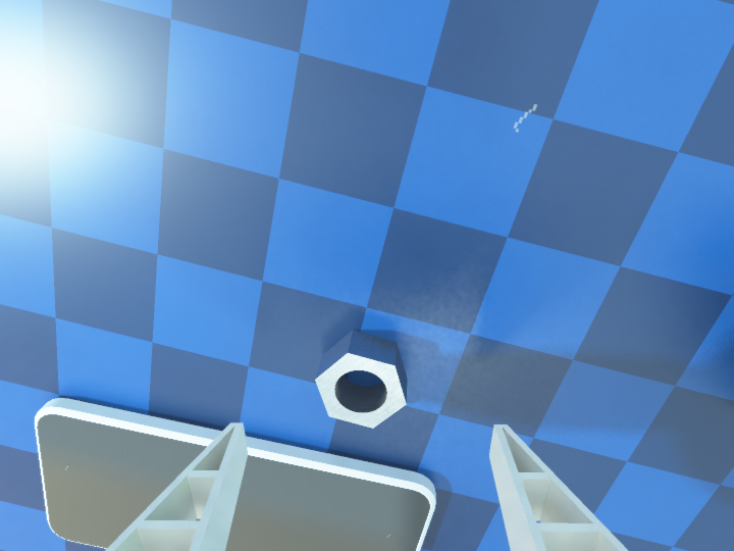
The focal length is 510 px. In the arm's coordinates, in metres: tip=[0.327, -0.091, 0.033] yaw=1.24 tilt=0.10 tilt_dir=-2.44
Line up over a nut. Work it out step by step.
Nut: at (361, 397)
Where the gripper would land: (376, 373)
Gap right in the picture ≈ -0.004 m
Gap up in the picture ≈ -0.006 m
Picture right, in the arm's axes = (cos(yaw), sin(yaw)) = (cos(1.24), sin(1.24)) = (0.325, 0.946)
Picture up, in the arm's axes = (-sin(yaw), cos(yaw)) = (-0.946, 0.325)
Move = gap right × picture right + gap up × picture up = -0.004 × (0.325, 0.946) + (-0.006) × (-0.946, 0.325) = (0.004, -0.006) m
New position = tip + move = (0.327, -0.091) + (0.004, -0.006) = (0.331, -0.097) m
Distance to move = √(0.004² + (-0.006)²) = 0.007 m
Lined up before the move (within 0.02 m)? 0.007 < 0.02, so yes
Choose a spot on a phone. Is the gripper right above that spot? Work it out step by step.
Phone: at (275, 495)
Where the gripper would land: (376, 373)
Gap right in the picture ≈ -0.036 m
Gap up in the picture ≈ -0.052 m
Picture right, in the arm's axes = (cos(yaw), sin(yaw)) = (cos(1.24), sin(1.24)) = (0.325, 0.946)
Picture up, in the arm's axes = (-sin(yaw), cos(yaw)) = (-0.946, 0.325)
Move = gap right × picture right + gap up × picture up = -0.036 × (0.325, 0.946) + (-0.052) × (-0.946, 0.325) = (0.037, -0.051) m
New position = tip + move = (0.327, -0.091) + (0.037, -0.051) = (0.364, -0.142) m
Distance to move = √(0.037² + (-0.051)²) = 0.063 m
Lined up (within 0.02 m)? 0.063 ≥ 0.02, so no
